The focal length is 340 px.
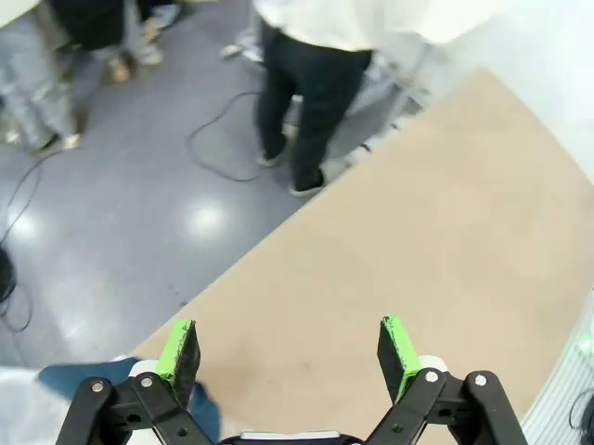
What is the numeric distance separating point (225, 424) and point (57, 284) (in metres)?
1.332

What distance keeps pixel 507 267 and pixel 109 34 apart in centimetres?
165.2

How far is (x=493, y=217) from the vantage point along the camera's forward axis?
1.887ft

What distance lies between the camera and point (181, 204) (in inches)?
57.47

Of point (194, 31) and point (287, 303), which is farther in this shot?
point (194, 31)

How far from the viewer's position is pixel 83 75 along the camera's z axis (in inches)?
66.09

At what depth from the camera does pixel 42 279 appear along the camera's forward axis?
1.283 meters

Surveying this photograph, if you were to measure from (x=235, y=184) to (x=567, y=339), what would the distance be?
138.1cm

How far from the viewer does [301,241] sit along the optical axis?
52.7 cm

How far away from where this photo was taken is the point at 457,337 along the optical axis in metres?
0.498

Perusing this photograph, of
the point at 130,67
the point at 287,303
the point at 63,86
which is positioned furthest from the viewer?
the point at 130,67

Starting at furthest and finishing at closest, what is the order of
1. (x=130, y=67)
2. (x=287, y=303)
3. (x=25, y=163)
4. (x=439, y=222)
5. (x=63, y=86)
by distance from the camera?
(x=130, y=67) > (x=25, y=163) > (x=63, y=86) > (x=439, y=222) > (x=287, y=303)

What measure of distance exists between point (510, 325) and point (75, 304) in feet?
5.236

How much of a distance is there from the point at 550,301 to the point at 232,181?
1.323 meters

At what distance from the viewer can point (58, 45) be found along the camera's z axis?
1559 millimetres

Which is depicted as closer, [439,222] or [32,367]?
[439,222]

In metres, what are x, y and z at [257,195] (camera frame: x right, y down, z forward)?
(-0.176, -0.142, 1.504)

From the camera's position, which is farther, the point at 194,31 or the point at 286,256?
the point at 194,31

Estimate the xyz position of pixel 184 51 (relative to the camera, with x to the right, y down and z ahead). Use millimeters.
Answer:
(-678, -1058, 1763)

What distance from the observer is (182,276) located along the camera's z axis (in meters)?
1.360

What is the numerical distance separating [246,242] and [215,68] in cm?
104.0

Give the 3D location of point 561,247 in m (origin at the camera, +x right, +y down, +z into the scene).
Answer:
(0.581, 0.047, 0.572)

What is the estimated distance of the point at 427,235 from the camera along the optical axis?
551mm
